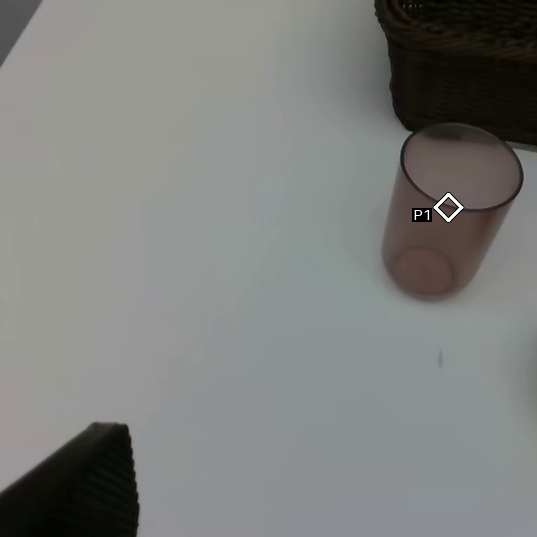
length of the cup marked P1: 0.108m
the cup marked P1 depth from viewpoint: 0.351m
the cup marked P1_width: 0.063m
